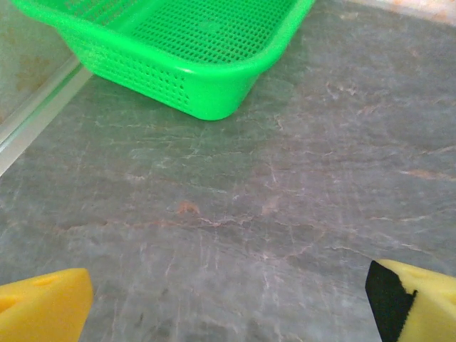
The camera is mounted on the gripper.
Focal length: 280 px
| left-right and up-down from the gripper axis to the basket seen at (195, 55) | 1.7 inches to the left; 2.0 inches up |
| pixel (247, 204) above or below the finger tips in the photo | above |
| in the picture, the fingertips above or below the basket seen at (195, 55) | below |
